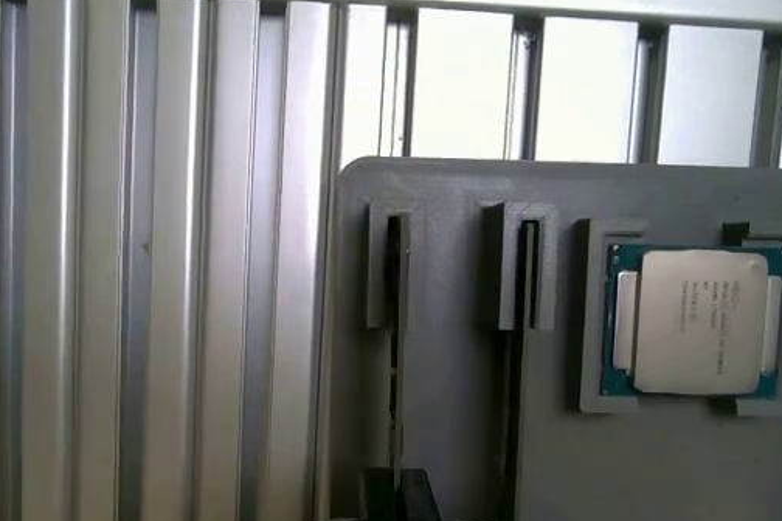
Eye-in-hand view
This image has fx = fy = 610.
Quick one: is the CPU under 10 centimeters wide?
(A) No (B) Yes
(B) Yes
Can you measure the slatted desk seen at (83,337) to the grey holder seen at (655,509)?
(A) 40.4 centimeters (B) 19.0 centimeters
(B) 19.0 centimeters
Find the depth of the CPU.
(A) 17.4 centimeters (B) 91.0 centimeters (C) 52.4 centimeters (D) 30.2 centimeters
(A) 17.4 centimeters
